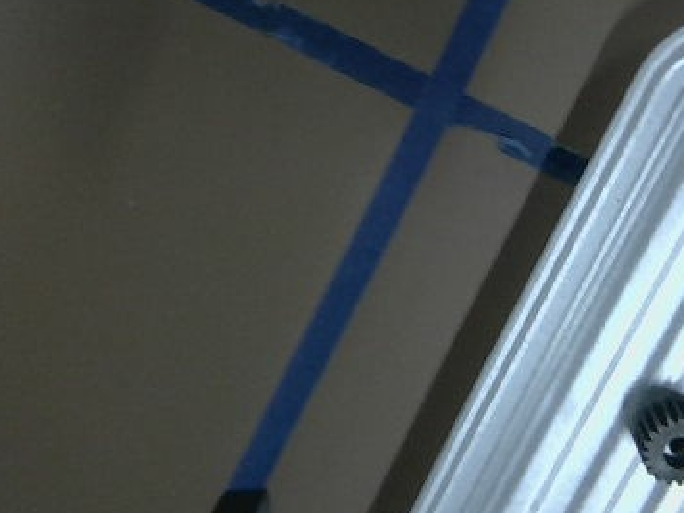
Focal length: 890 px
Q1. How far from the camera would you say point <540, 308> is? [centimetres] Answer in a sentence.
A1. Point <540, 308> is at a depth of 24.4 cm.

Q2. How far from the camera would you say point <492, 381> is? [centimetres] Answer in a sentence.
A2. Point <492, 381> is at a depth of 25.3 cm.

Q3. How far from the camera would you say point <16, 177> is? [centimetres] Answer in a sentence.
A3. Point <16, 177> is at a depth of 26.0 cm.

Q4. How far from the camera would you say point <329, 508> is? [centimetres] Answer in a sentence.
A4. Point <329, 508> is at a depth of 27.4 cm.

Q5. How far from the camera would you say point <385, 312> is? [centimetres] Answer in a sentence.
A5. Point <385, 312> is at a depth of 25.4 cm.

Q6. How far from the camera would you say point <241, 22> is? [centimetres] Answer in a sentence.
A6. Point <241, 22> is at a depth of 23.6 cm.

